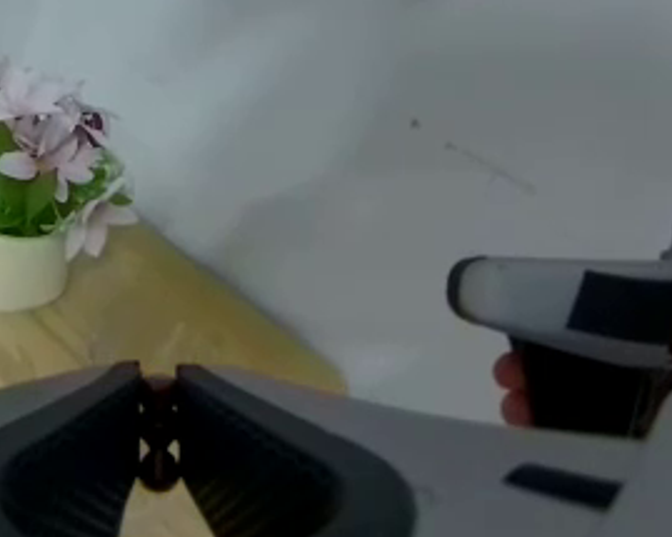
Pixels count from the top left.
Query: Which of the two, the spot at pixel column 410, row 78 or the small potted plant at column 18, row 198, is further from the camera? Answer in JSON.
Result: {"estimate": "spot at pixel column 410, row 78"}
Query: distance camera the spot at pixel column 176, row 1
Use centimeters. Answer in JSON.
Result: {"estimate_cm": 36}
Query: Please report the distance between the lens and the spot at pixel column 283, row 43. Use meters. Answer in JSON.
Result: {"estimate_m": 0.37}
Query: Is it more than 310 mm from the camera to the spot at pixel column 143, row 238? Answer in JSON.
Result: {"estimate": true}
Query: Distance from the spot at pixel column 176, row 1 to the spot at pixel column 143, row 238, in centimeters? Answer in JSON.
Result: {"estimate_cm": 32}
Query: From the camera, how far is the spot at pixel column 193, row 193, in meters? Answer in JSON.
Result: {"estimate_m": 0.46}
